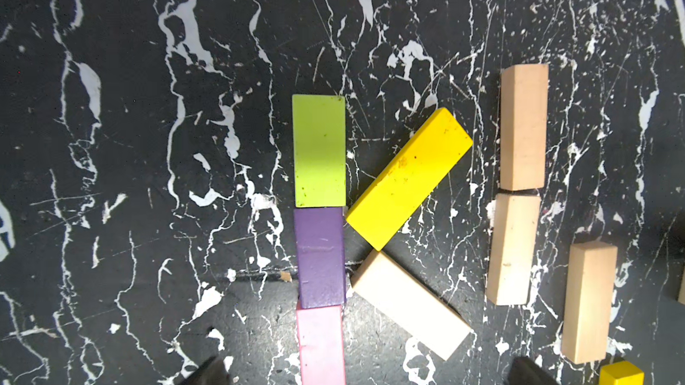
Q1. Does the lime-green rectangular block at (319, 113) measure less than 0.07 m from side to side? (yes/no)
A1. Yes.

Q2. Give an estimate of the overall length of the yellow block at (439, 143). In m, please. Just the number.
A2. 0.089

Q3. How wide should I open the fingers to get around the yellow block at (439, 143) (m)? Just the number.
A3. 0.031

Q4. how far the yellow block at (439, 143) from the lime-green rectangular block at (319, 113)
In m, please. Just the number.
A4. 0.075

